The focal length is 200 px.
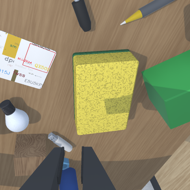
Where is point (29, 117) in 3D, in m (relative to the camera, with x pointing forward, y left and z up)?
(0.266, 0.090, -0.030)

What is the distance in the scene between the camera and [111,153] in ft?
1.160

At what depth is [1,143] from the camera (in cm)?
28.4

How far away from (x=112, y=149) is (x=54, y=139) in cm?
11.2

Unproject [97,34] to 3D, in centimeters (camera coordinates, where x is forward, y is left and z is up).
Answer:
(21.8, -0.2, 6.6)

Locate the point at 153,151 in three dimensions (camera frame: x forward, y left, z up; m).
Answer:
(0.378, -0.110, -0.106)

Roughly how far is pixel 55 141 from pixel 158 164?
0.231 m

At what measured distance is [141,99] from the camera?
29.1 cm

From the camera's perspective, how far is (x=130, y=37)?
0.751 ft

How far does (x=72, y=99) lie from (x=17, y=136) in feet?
0.319

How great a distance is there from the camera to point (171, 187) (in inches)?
30.30

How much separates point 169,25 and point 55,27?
0.129 m

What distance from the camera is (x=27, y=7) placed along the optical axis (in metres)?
0.186

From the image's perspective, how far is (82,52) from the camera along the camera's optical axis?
0.224m

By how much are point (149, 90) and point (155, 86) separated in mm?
34

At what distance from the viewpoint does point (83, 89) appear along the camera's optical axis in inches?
8.58

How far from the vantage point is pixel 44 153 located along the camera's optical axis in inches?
10.37
